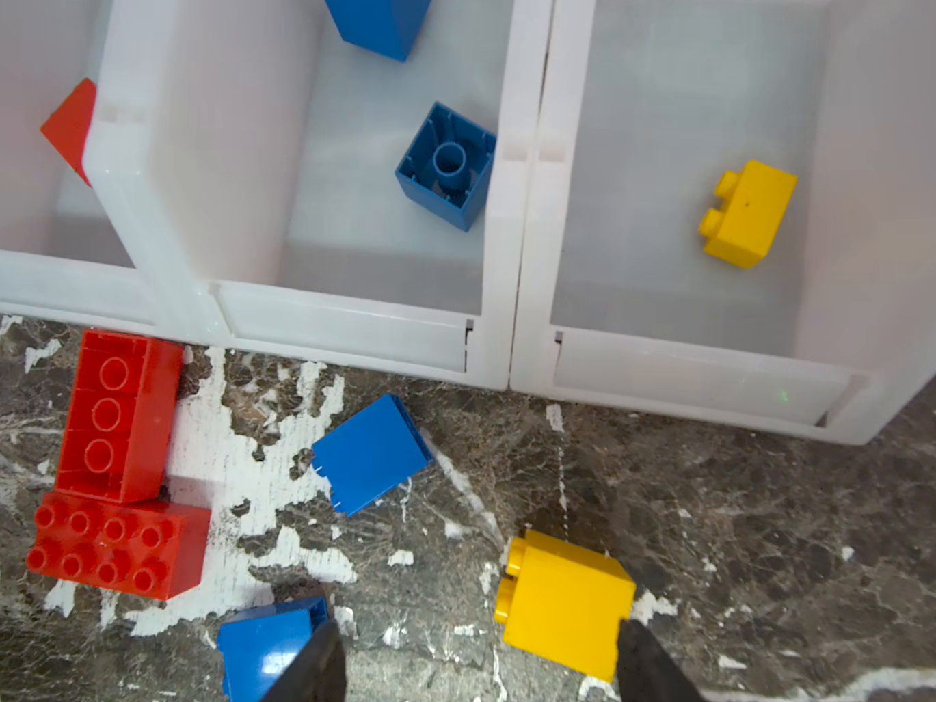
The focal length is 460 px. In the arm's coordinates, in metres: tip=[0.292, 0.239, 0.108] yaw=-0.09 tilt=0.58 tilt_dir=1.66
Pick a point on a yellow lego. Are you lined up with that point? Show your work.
Yellow lego: at (564, 604)
Where the gripper would land: (501, 541)
Offset right in the picture ≈ 0.023 m
Offset up in the picture ≈ -0.013 m
Picture right, in the arm's axes = (cos(yaw), sin(yaw)) = (cos(-0.09), sin(-0.09)) = (0.996, -0.090)
Picture up, in the arm's axes = (-sin(yaw), cos(yaw)) = (0.090, 0.996)
Move = offset right × picture right + offset up × picture up = 0.023 × (0.996, -0.090) + (-0.013) × (0.090, 0.996) = (0.022, -0.015) m
Target = tip + move = (0.292, 0.239) + (0.022, -0.015) = (0.314, 0.224) m
Distance to move = √(0.022² + (-0.015)²) = 0.027 m
Lined up (within 0.02 m)? 0.027 ≥ 0.02, so no
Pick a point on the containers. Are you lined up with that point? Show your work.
Containers: at (343, 331)
Where the gripper would land: (501, 541)
Offset right in the picture ≈ -0.053 m
Offset up in the picture ≈ 0.076 m
Picture right, in the arm's axes = (cos(yaw), sin(yaw)) = (cos(-0.09), sin(-0.09)) = (0.996, -0.090)
Picture up, in the arm's axes = (-sin(yaw), cos(yaw)) = (0.090, 0.996)
Move = offset right × picture right + offset up × picture up = -0.053 × (0.996, -0.090) + 0.076 × (0.090, 0.996) = (-0.046, 0.080) m
Target = tip + move = (0.292, 0.239) + (-0.046, 0.080) = (0.246, 0.319) m
Distance to move = √((-0.046)² + 0.080²) = 0.092 m
Lined up (within 0.02 m)? 0.092 ≥ 0.02, so no
